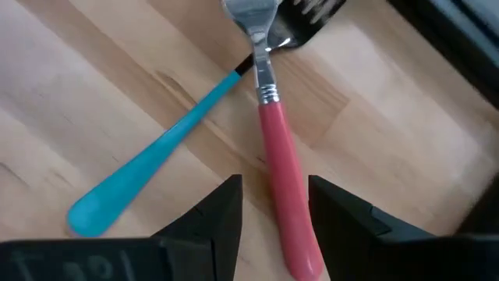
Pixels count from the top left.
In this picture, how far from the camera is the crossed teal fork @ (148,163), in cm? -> roughly 12.8 centimeters
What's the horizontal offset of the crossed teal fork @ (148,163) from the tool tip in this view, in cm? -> left by 6.4 centimeters
